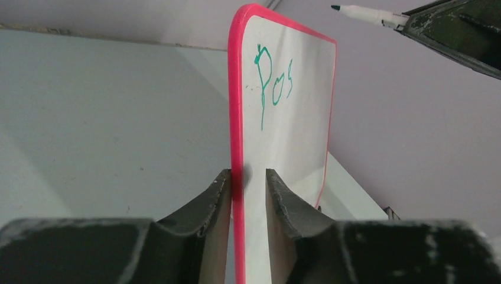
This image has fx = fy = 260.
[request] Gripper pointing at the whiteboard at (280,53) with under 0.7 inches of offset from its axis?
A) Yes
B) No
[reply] B
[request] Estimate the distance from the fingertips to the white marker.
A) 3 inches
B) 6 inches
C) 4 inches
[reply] B
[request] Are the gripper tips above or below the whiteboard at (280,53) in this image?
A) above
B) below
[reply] B
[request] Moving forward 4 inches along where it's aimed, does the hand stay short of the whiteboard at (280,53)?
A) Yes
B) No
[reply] B
